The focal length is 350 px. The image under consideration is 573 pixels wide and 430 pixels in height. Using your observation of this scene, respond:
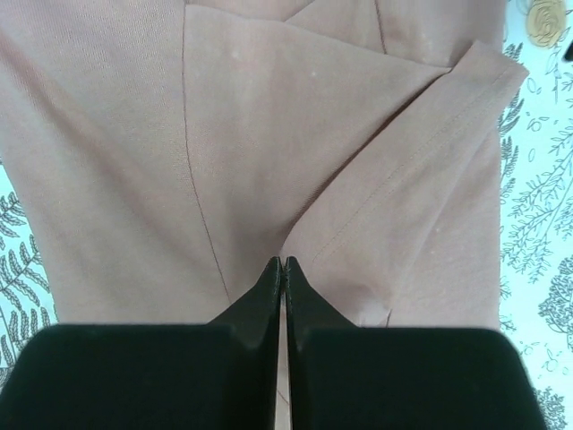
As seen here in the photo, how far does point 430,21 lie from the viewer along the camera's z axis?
0.525 feet

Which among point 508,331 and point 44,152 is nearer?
point 44,152

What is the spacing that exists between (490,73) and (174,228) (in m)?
0.168

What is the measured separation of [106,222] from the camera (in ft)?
0.507

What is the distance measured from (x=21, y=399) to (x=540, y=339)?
288mm

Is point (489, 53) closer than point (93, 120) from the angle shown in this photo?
No

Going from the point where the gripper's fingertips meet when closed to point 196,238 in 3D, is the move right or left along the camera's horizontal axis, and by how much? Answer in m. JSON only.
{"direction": "left", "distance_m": 0.041}

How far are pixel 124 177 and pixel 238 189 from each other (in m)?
0.050

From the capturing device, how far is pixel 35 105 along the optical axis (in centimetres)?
13.8

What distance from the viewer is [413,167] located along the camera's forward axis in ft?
0.562

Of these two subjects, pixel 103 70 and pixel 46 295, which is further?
pixel 46 295

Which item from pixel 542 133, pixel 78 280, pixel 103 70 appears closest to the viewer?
pixel 103 70

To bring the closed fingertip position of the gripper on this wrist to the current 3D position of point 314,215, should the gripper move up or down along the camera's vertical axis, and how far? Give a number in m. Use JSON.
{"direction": "up", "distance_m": 0.021}

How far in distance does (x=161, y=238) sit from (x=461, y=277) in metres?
0.163

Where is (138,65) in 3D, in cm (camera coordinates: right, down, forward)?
(-5.9, -6.1, 13.8)

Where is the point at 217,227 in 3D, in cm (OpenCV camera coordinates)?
(-3.3, 0.4, 16.6)

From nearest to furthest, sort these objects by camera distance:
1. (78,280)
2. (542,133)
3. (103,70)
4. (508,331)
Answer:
(103,70), (78,280), (542,133), (508,331)

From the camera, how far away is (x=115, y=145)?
0.481ft

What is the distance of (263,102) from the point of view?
15.8 centimetres

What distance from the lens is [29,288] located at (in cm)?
15.9

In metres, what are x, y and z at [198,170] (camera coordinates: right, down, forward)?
(-0.039, -0.021, 0.155)

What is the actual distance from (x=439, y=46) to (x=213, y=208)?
0.428 ft

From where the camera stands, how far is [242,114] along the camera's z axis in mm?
156

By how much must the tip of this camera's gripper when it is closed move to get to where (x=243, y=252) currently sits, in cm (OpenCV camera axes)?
(-2.0, -0.3, 2.4)

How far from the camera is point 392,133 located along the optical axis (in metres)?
0.169

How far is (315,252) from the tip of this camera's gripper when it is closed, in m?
0.028
